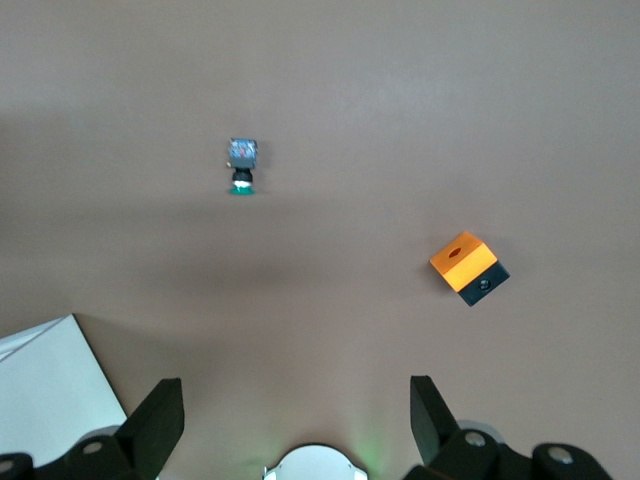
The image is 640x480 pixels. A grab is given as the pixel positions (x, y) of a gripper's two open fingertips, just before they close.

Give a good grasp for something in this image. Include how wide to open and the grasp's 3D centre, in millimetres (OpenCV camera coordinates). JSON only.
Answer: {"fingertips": [[445, 289], [494, 249]], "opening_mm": 90, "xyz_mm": [214, 41, 561]}

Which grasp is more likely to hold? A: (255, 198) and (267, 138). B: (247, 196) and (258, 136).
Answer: B

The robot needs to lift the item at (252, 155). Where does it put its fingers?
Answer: [[225, 163], [263, 168]]

